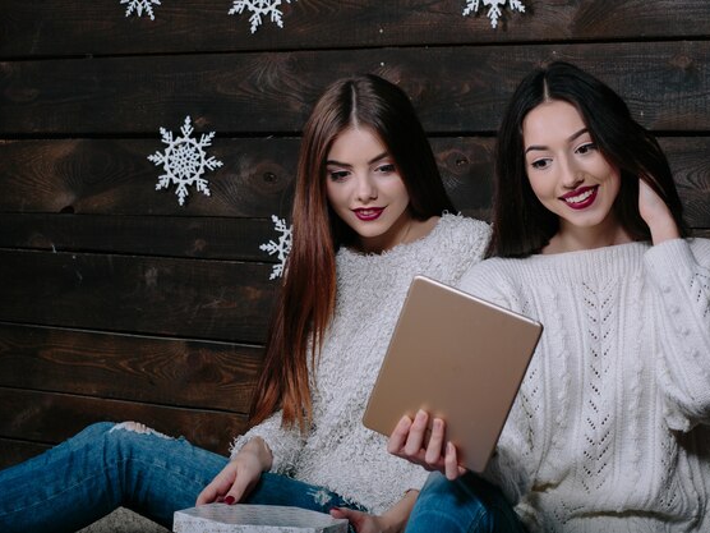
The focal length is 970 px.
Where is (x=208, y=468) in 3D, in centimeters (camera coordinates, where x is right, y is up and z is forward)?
(-22, -30, 147)

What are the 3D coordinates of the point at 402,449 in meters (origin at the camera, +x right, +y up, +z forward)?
(0.06, -0.22, 1.17)

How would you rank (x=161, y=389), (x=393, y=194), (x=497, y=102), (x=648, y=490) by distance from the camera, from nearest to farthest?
(x=648, y=490) < (x=393, y=194) < (x=497, y=102) < (x=161, y=389)

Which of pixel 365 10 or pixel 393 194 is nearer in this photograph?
pixel 393 194

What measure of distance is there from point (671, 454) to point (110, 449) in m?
0.81

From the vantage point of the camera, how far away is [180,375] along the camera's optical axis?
222 centimetres

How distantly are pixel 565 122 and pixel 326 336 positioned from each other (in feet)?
1.87

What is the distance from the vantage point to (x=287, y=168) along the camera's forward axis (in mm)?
2083

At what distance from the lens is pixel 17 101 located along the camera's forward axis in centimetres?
234

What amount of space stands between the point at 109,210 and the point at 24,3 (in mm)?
539

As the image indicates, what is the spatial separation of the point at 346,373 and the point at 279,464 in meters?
0.19

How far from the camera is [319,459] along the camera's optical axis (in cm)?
162

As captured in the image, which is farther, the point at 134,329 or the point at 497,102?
the point at 134,329

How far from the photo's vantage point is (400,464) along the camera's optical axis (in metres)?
1.55

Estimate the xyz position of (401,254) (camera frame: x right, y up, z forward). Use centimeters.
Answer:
(8, 2, 164)

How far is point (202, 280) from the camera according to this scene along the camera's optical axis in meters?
2.18

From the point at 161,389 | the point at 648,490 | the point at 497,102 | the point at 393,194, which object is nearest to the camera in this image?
the point at 648,490

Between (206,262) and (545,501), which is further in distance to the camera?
(206,262)

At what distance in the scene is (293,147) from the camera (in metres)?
2.08

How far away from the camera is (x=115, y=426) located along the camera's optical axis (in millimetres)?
1492

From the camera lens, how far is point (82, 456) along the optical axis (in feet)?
4.76

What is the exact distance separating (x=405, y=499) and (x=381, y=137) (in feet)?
1.86

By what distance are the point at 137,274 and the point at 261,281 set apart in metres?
0.32
